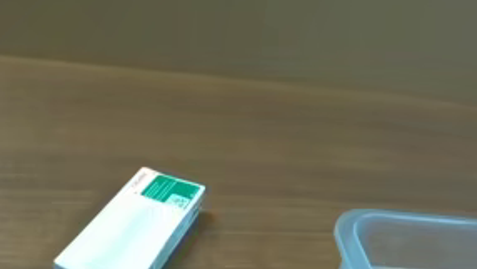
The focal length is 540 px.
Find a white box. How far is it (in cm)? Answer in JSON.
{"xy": [107, 268], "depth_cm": 30.5}
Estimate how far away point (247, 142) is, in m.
0.503
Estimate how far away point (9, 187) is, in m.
0.398
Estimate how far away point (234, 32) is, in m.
0.602
